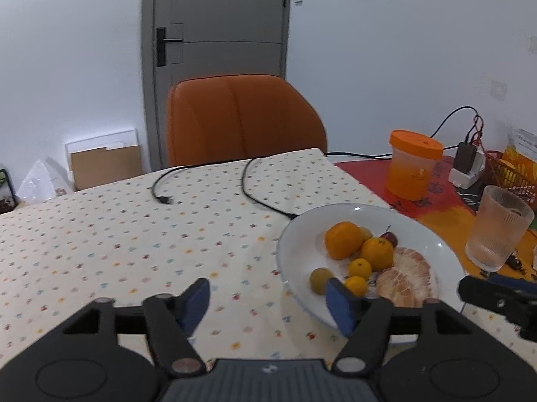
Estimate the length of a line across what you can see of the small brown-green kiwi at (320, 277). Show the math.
Physical span ≈ 2.6 cm
Endpoints: (314, 292), (325, 268)
Apparent span = √((325 - 314)² + (292 - 268)²) = 26 px
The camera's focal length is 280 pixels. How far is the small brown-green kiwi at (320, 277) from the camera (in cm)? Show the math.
Distance = focal length · physical span / apparent span = 280 · 2.6 / 26 = 28.0 cm
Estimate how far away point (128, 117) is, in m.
1.42
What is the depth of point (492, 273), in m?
0.30
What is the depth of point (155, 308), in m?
0.09
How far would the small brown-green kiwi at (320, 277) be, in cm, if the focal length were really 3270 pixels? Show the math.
Distance = focal length · physical span / apparent span = 3270 · 2.6 / 26 = 327.0 cm
